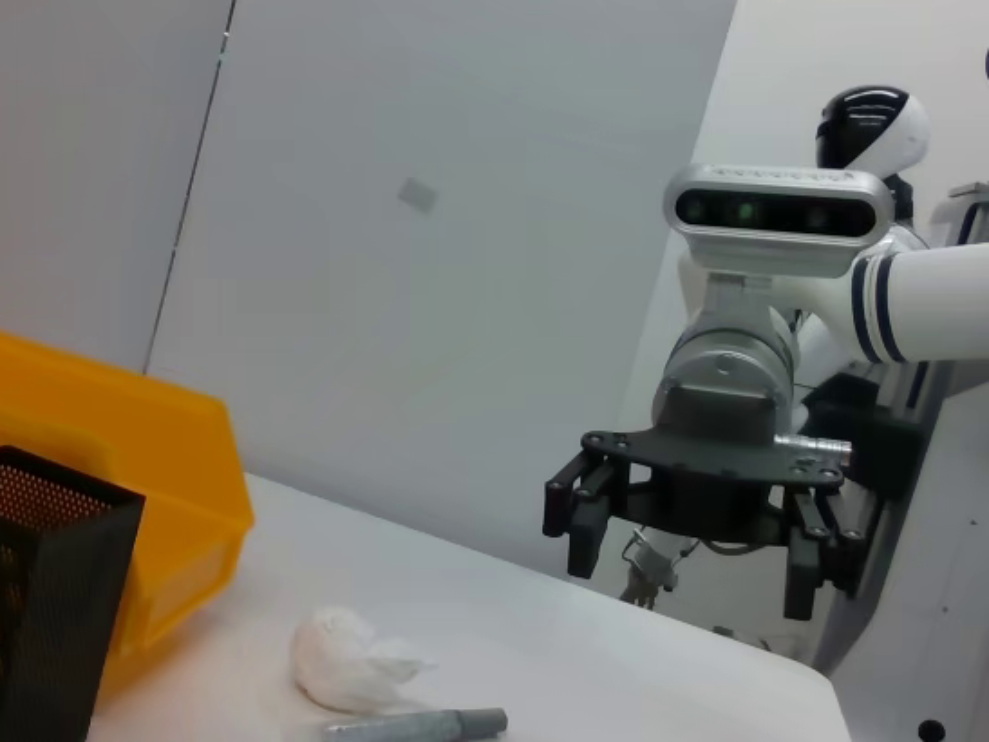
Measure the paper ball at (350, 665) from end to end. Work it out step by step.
Actual size ≈ 6.6 cm
Edge pixels: (294, 632), (400, 695)
Size in the image = √((400 - 294)² + (695 - 632)²) = 123 px
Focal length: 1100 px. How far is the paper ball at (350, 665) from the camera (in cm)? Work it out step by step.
Distance from the camera = focal length × actual size / size in the image = 1100 × 6.6 / 123 = 59.0 cm
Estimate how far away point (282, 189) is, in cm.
94.8
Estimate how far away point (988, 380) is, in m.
1.928
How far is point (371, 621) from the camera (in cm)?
68.8
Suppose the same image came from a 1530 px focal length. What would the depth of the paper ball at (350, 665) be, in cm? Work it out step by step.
Distance from the camera = focal length × actual size / size in the image = 1530 × 6.6 / 123 = 82.1 cm
